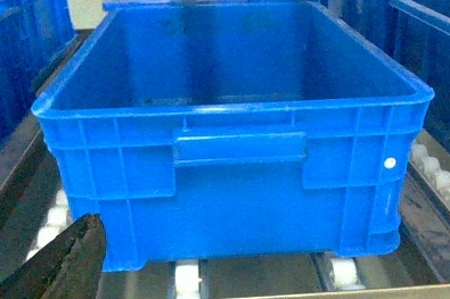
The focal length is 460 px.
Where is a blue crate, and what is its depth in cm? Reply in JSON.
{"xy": [256, 136], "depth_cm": 35.4}
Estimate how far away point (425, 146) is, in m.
0.688
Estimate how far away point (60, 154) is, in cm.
36.7
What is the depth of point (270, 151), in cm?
35.9
